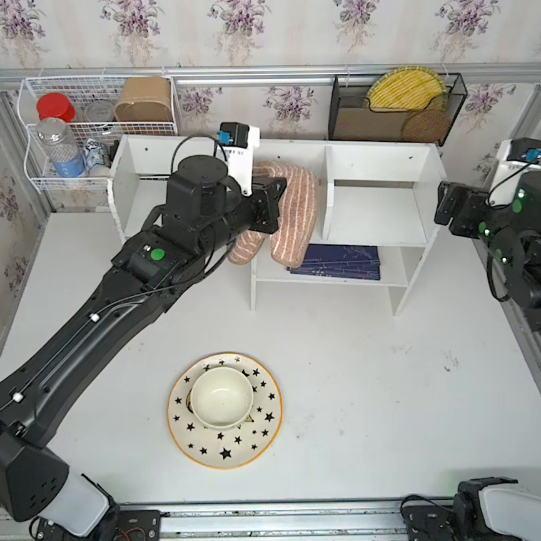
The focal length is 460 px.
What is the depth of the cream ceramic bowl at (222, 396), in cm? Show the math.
Opposite edges: (191, 396), (253, 396)
Physical span ≈ 11.9 cm
Span in the image = 253 - 191 = 62 px
Depth = focal length * physical span / span in the image = 460 * 11.9 / 62 = 88.3 cm
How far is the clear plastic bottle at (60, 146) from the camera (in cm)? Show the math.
Opposite edges: (48, 117), (73, 176)
Physical span ≈ 12.2 cm
Span in the image = sqrt((73 - 48)^2 + (176 - 117)^2) = 64 px
Depth = focal length * physical span / span in the image = 460 * 12.2 / 64 = 87.7 cm
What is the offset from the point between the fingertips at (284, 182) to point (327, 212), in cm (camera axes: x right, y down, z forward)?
8.0, 3.7, 9.6
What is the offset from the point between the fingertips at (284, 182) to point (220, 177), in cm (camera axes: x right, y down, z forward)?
-8.4, 2.2, -18.3
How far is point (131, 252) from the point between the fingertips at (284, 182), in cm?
27.5
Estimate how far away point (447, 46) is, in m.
0.957
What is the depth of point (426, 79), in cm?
94.2
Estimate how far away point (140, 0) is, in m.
0.882
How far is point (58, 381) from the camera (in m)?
0.429
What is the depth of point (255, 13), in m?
0.904
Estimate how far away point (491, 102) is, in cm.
105.2
